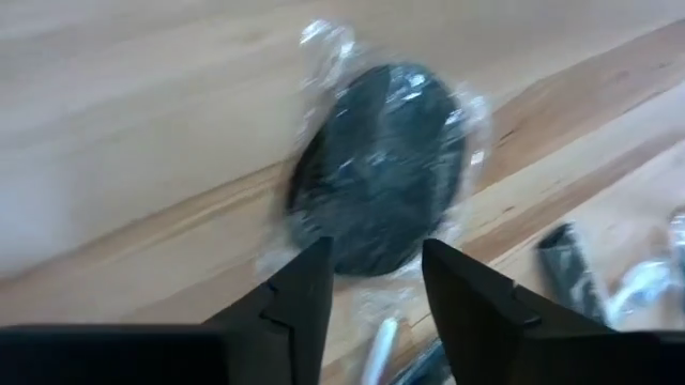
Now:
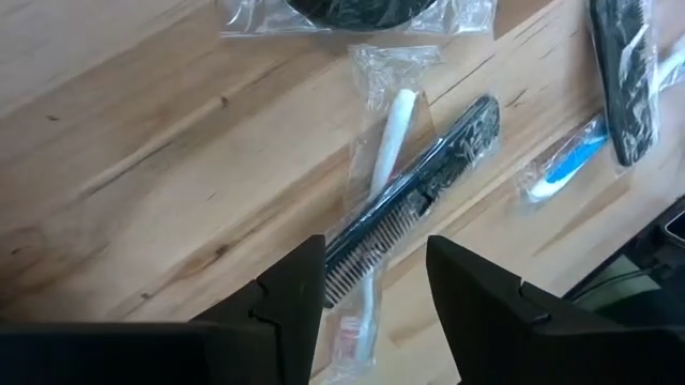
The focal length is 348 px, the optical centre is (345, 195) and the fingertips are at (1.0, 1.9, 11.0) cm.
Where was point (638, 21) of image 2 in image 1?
[581, 271]
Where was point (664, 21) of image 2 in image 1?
[605, 264]
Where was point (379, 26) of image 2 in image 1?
[370, 275]
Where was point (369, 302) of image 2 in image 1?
out of view
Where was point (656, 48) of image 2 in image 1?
[604, 284]
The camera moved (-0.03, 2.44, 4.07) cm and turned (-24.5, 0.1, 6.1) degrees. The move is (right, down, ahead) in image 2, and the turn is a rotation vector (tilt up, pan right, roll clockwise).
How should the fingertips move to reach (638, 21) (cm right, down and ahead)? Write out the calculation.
Match in image 1: (581, 271)
Lens distortion: small
With the camera's turn undone = (581, 271) rotated by (24.5, -0.1, -6.1) degrees = (582, 94)
Disparity in y = 94 − 21 = 73 px
Pixels from centre = 94 − 195 = -101 px
Depth = (focal length × move down − pixels from centre × move ahead) / disparity = (348 × 2.44 − (-101) × 4.07) / 73 = (849.12 − (-411.07)) / 73 = 1260.19 / 73 = 17.3 cm
Right of the camera ≈ 14.8 cm
Down from the camera ≈ -8.7 cm
Offset = (right, down, depth) − fingertips = (14.8, -8.7, 17.3) − (1.0, 1.9, 11.0) = (13.8, -10.6, 6.3) cm
Would the fingertips close on that exact spot? no
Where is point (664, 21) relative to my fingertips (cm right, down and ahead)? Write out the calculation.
Match in image 1: (605, 264)
Lens distortion: small
With the camera's turn undone = (605, 264) rotated by (24.5, -0.1, -6.1) degrees = (608, 84)
Disparity in y = 84 − 21 = 63 px
Pixels from centre = 84 − 195 = -111 px
Depth = (focal length × move down − pixels from centre × move ahead) / disparity = (348 × 2.44 − (-111) × 4.07) / 63 = (849.12 − (-451.77)) / 63 = 1300.89 / 63 = 20.6 cm
Right of the camera ≈ 19.1 cm
Down from the camera ≈ -10.4 cm
Offset = (right, down, depth) − fingertips = (19.1, -10.4, 20.6) − (1.0, 1.9, 11.0) = (18.1, -12.3, 9.6) cm
Would the fingertips close on that exact spot? no
